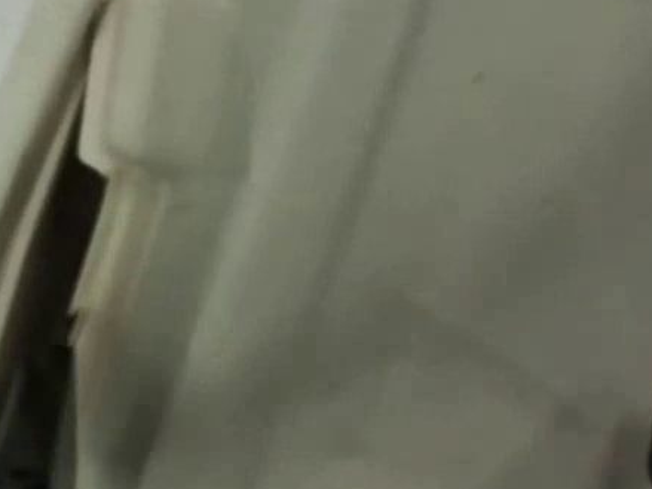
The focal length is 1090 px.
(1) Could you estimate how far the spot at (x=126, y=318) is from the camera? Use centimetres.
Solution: 14.9
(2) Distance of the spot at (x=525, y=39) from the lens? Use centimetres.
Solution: 15.5
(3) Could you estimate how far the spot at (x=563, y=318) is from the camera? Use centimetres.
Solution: 16.7
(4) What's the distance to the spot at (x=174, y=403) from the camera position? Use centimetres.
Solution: 15.2
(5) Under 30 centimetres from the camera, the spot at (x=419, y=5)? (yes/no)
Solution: Yes
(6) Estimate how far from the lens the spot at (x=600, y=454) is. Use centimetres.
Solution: 17.3
